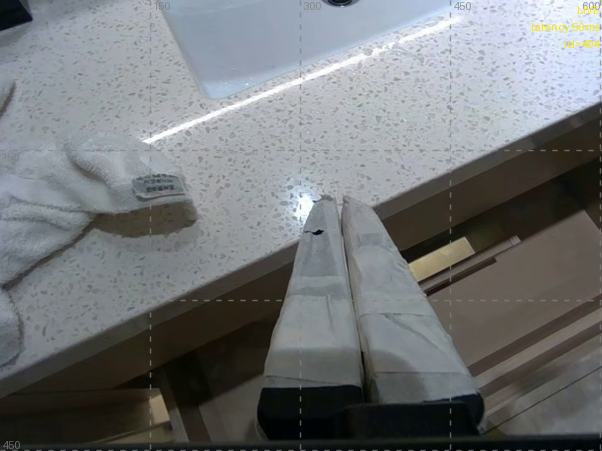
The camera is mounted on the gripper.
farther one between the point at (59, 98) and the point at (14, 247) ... The point at (59, 98)
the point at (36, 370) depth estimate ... 24 centimeters
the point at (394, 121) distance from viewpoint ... 29 centimeters
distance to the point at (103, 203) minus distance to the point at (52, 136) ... -5 centimeters
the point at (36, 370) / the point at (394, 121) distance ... 29 centimeters
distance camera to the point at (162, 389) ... 65 centimeters
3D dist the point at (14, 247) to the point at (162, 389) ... 48 centimeters
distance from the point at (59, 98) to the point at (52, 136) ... 3 centimeters
